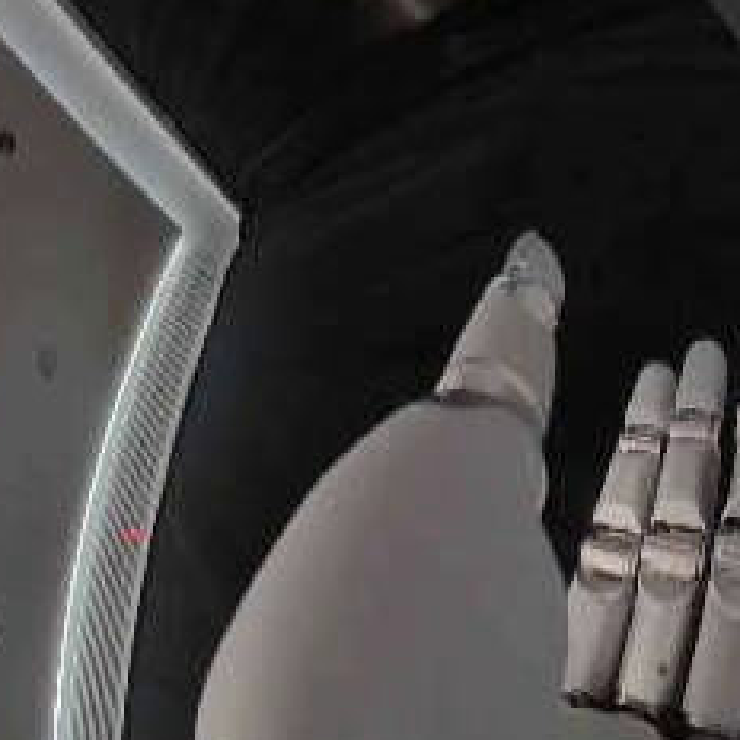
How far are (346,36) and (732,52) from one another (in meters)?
1.095

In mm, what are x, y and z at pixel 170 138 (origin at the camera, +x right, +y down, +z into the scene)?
(-889, -785, 1773)

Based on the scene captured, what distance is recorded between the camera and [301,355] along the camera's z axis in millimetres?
1234

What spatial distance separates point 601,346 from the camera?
0.665m

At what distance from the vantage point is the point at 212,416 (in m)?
1.487

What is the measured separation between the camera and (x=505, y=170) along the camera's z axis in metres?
0.983

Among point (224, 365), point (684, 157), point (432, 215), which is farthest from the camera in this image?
point (224, 365)

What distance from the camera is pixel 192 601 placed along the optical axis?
1.233 meters

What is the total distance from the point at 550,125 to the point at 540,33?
0.326m

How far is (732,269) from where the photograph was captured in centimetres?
54.6

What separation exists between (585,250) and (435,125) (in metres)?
0.674

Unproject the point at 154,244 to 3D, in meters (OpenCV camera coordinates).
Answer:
(-0.881, -0.411, 1.706)

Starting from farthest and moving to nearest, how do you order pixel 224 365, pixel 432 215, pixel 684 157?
pixel 224 365 → pixel 432 215 → pixel 684 157

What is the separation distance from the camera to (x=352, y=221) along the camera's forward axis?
1.326 metres

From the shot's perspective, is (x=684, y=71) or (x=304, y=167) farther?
(x=304, y=167)

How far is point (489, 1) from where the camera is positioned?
1.075 metres

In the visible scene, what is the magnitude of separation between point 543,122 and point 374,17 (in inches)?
24.06

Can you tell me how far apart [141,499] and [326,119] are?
1.250 meters

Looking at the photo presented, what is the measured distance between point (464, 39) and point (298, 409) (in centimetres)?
97.5

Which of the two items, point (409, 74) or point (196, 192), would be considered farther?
point (196, 192)

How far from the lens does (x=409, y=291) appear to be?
1.031 metres

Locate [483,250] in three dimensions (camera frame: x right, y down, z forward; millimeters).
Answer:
(239, -215, 929)

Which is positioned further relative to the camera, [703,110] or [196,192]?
[196,192]
